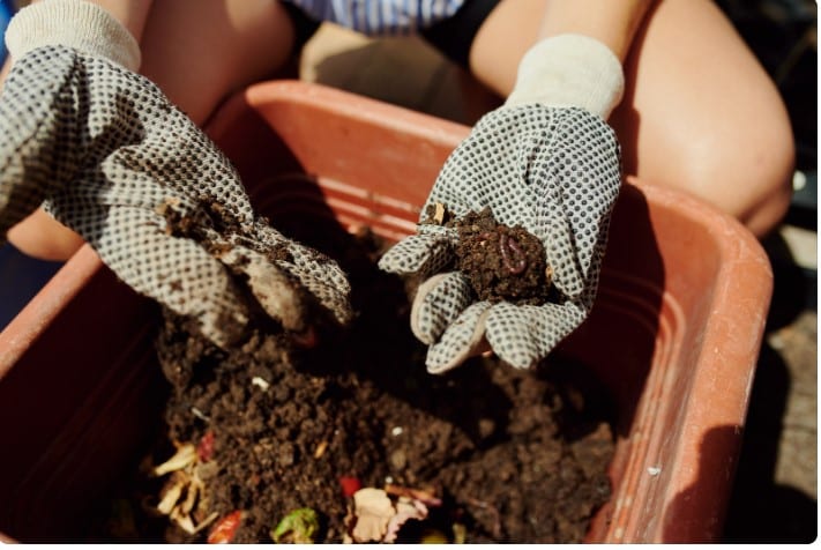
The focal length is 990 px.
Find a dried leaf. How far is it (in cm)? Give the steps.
Position in the image: (371, 514)
Endpoints: (366, 541), (375, 489)
Size in pixels = √((375 - 366)² + (541 - 489)²) = 53 px
Actual size ≈ 3.6 cm
Depth = focal length · actual size / size in pixels = 990 · 3.6 / 53 = 67.2 cm
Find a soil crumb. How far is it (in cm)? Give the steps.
Position in the image: (498, 258)
Endpoints: (432, 205), (549, 298)
Size in pixels = √((549 - 432)² + (298 - 205)²) = 149 px
Actual size ≈ 8.7 cm
Depth = focal length · actual size / size in pixels = 990 · 8.7 / 149 = 57.8 cm
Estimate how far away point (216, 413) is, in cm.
67.5
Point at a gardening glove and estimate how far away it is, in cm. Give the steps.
Position in the image: (530, 192)
Endpoints: (452, 368), (592, 39)
Size in pixels = √((592 - 452)² + (368 - 39)²) = 358 px
Actual size ≈ 21.4 cm
Depth = focal length · actual size / size in pixels = 990 · 21.4 / 358 = 59.2 cm
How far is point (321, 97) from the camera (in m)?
0.69
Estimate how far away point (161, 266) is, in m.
0.52
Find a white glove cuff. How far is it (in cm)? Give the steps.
Position in the image: (569, 75)
Endpoints: (517, 74), (624, 77)
Size in pixels = √((624 - 517)² + (77 - 74)²) = 107 px
Actual size ≈ 6.9 cm
Depth = focal length · actual size / size in pixels = 990 · 6.9 / 107 = 63.8 cm
